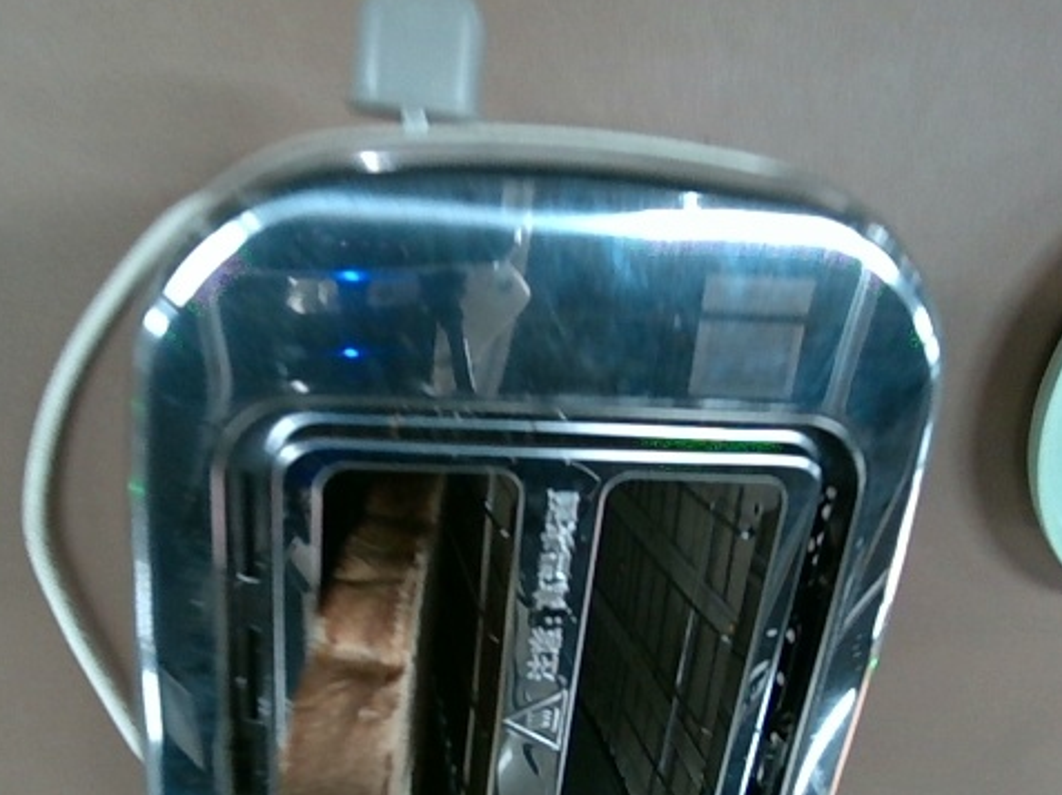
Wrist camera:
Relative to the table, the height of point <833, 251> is 18.3cm.
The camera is 32.5cm above the table.
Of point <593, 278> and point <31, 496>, point <593, 278> is higher.
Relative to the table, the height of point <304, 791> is 21.4cm.
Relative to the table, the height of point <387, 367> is 18.1cm.
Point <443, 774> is 16.3cm above the table.
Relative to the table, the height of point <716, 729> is 17.4cm.
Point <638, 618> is 14.7cm above the table.
